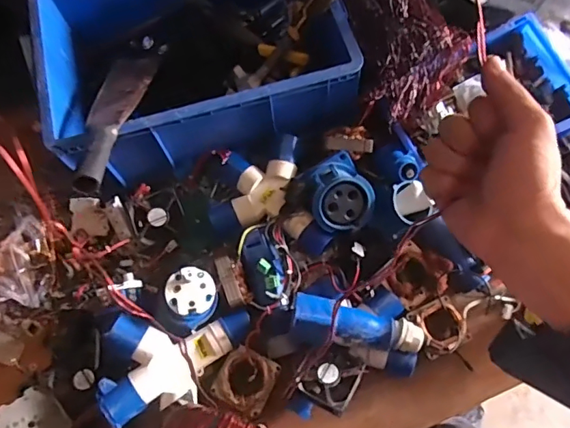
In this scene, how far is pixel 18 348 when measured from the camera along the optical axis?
785 mm

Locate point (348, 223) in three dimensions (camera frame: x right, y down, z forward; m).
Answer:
(0.097, 0.015, 0.739)

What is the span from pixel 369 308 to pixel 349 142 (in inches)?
10.54

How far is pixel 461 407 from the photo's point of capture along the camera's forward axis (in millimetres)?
705

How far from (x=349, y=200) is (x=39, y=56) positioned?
0.53 m

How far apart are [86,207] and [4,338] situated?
247mm

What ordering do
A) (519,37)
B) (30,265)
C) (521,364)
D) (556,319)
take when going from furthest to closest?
(519,37), (30,265), (521,364), (556,319)

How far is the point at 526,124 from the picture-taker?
29.0cm

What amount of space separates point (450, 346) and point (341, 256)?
20.4cm

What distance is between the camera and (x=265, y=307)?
723mm

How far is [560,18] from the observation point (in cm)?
92.6

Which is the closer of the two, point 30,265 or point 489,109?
point 489,109

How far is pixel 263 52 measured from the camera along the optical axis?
0.86 metres

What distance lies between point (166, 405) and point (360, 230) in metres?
0.38

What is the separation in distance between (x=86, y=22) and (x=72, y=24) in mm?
25

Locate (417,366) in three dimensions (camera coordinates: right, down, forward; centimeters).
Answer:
(19.5, 22.3, 70.8)

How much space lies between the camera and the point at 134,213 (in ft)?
2.62

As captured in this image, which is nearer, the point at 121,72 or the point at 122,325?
the point at 122,325

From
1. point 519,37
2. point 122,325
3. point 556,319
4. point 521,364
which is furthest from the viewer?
point 519,37

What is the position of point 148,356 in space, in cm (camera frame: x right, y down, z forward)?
(-18.8, 19.6, 67.3)

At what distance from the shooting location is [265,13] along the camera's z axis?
3.061ft

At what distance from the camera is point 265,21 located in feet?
3.08

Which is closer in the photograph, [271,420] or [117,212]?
[271,420]
